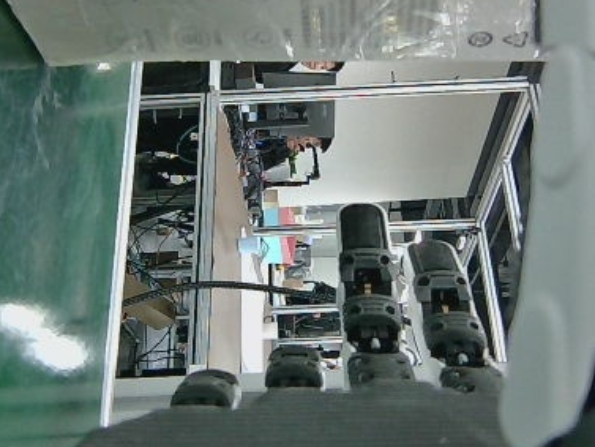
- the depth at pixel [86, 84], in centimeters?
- I'd say 27.3 centimeters.
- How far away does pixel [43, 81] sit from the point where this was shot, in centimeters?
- 22.4 centimeters or so.
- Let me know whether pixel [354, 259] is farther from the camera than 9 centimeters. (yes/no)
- yes
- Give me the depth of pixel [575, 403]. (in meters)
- That's 0.070 meters.
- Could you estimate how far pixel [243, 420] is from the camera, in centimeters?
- About 9.3 centimeters.
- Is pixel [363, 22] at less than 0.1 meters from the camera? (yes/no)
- no
